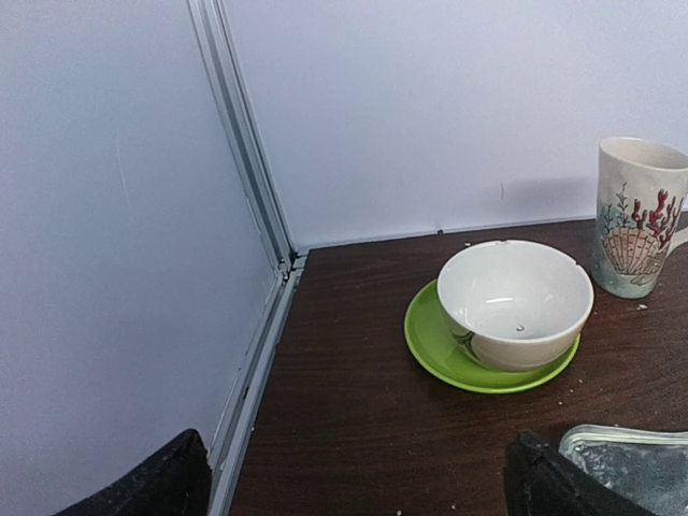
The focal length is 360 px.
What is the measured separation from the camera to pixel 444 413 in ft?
0.802

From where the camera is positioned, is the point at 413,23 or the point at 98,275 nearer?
the point at 98,275

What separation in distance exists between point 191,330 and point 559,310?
0.311 metres

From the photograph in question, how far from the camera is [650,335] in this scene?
24.4cm

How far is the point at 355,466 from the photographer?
22.3 centimetres

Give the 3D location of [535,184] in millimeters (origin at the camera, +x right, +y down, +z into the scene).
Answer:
(243, -112, 431)

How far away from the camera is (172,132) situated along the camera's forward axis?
295 mm

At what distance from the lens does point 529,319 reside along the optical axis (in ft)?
0.913

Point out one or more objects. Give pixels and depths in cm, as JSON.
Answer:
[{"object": "white bowl", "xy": [514, 301], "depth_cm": 29.1}, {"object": "shell-patterned mug", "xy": [636, 215], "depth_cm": 23.8}, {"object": "green saucer", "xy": [430, 344], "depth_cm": 28.6}]

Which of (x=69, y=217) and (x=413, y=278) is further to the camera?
(x=413, y=278)

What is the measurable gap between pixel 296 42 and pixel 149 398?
1.298ft

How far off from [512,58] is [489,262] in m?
0.259

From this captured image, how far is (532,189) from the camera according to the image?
0.436 m

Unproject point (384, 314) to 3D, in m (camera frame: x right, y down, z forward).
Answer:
(0.031, 0.045, 0.350)

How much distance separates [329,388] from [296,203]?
27.7cm

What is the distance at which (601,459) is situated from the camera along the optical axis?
0.176 m

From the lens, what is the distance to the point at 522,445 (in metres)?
0.084

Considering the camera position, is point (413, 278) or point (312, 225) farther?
point (312, 225)
